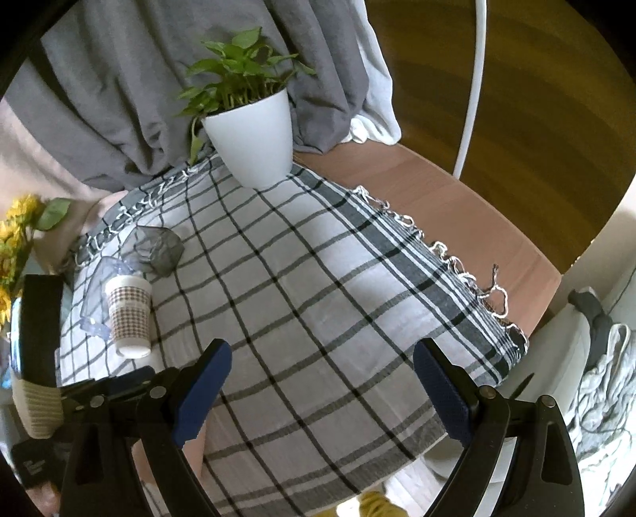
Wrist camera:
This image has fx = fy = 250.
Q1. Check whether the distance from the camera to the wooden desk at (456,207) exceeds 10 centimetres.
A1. yes

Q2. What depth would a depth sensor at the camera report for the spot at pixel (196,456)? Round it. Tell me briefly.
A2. I'd estimate 17 centimetres.

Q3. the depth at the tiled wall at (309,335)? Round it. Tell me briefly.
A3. I don't see the tiled wall anywhere in the frame.

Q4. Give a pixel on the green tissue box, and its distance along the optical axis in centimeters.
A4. I don't see a green tissue box.

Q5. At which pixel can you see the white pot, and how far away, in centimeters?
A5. (254,139), 30 centimetres

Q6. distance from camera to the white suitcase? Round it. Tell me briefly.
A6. The camera can't see the white suitcase from here.

